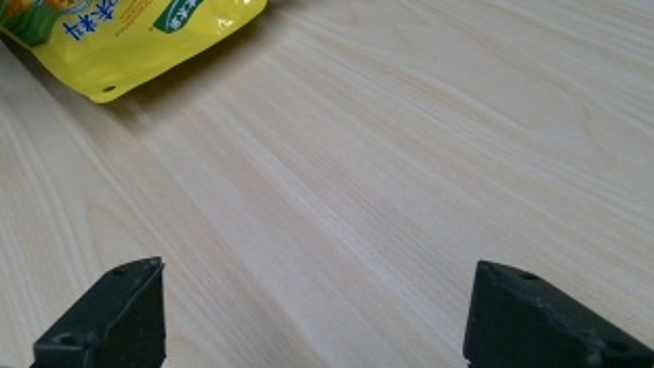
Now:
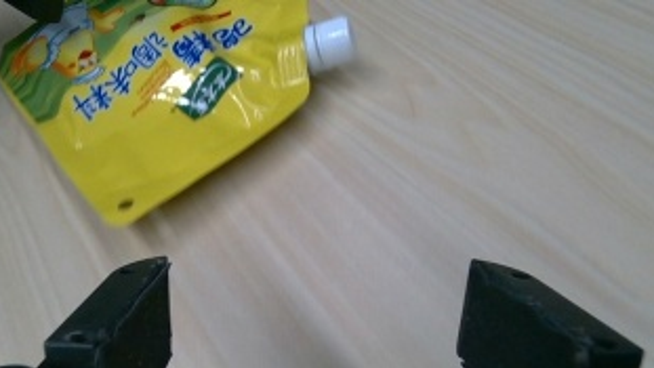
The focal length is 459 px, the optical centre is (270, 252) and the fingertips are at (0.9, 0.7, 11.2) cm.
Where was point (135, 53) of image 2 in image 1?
out of view
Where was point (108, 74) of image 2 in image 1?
[94, 6]
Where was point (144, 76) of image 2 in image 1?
[125, 5]
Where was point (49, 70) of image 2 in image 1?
[41, 6]
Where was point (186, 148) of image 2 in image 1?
[161, 51]
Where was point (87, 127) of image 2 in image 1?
[75, 45]
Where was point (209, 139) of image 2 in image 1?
[181, 44]
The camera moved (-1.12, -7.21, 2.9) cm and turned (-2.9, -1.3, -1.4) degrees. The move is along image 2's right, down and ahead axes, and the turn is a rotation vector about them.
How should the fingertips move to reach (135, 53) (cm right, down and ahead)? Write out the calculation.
In image 1: out of view, so can't triangulate
Depth ≈ 24.1 cm
Right of the camera = (x − centre x) × depth ÷ focal length = (135 − 270) × 24.1 ÷ 459 = -7.1 cm
Down from the camera = (y − centre y) × depth ÷ focal length = (53 − 252) × 24.1 ÷ 459 = -10.4 cm
Offset = (right, down, depth) − fingertips = (-7.1, -10.4, 24.1) − (0.9, 0.7, 11.2) = (-8.0, -11.1, 12.9) cm
Between the fingers? no
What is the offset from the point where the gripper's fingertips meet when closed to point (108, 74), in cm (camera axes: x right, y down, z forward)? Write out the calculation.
In image 1: (94, 6)
Lens distortion: small
Without the rotation = (94, 6) rotated by (2.9, 1.3, 1.4) degrees = (107, -27)
Shift in y = -27 − 74 = -101 px
Pixels from centre = -27 − 252 = -279 px
Depth = (focal length × move down − pixels from centre × move ahead) ÷ shift = (459 × (-7.21) − (-279) × 2.9) ÷ (-101) = (-3309.39 − (-809.1)) ÷ (-101) = -2500.29 ÷ (-101) = 24.8 cm
Right of the camera = (x − centre x) × depth ÷ focal length = (108 − 270) × 24.8 ÷ 459 = -8.8 cm
Down from the camera = (y − centre y) × depth ÷ focal length = (74 − 252) × 24.8 ÷ 459 = -9.6 cm
Offset = (right, down, depth) − fingertips = (-8.8, -9.6, 24.8) − (0.9, 0.7, 11.2) = (-9.7, -10.3, 13.6) cm
Between the fingers? no
